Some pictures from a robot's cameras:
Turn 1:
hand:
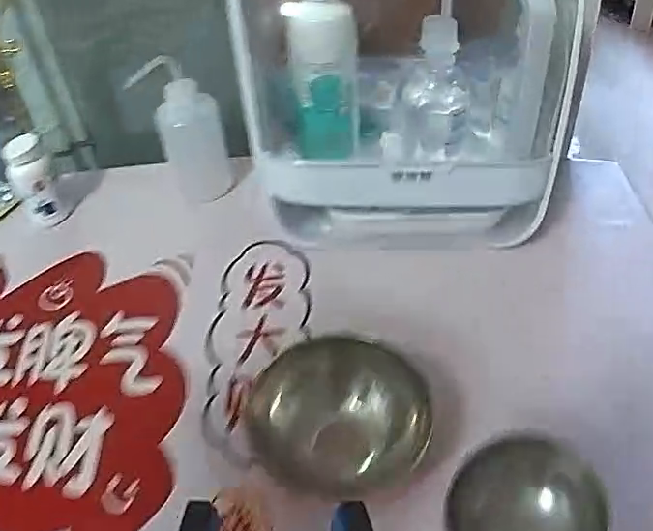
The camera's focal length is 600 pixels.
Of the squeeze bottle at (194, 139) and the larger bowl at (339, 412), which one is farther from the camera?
the squeeze bottle
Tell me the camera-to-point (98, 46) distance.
approx. 60.0 cm
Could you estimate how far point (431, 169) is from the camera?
approx. 45.4 cm
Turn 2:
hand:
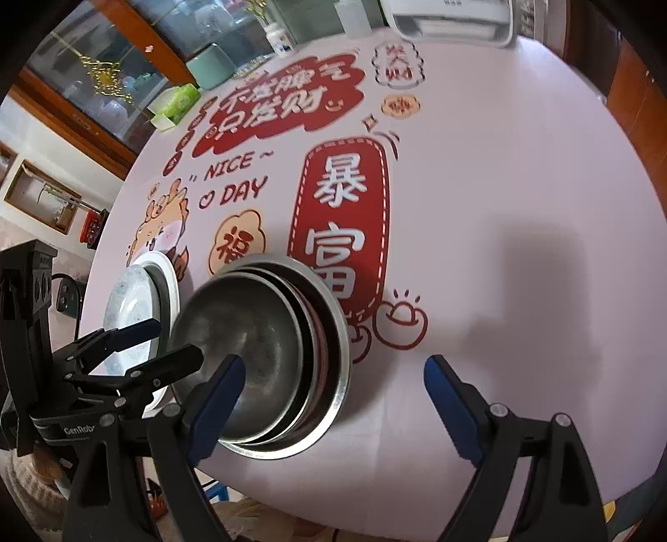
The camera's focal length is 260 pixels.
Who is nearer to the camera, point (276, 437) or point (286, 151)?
point (276, 437)
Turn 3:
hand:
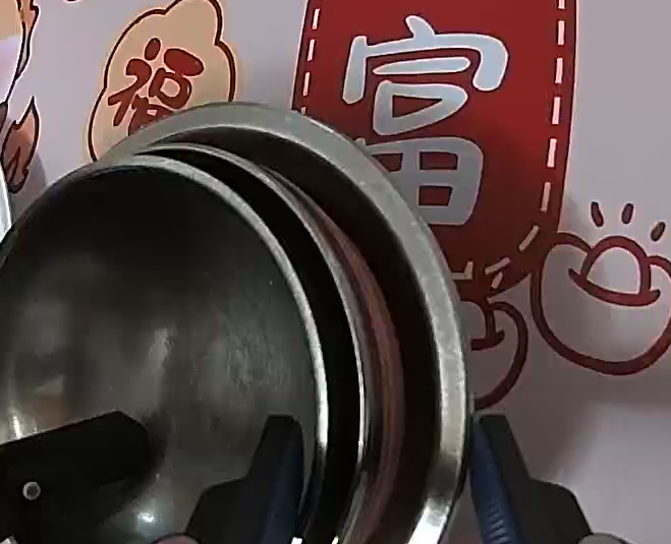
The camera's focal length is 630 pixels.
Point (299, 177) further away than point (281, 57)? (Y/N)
N
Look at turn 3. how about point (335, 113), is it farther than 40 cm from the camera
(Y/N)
N
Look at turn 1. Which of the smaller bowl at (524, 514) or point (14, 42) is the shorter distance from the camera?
the smaller bowl at (524, 514)
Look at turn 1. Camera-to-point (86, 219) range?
approx. 60.9 cm
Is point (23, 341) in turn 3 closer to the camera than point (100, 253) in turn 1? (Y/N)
Y
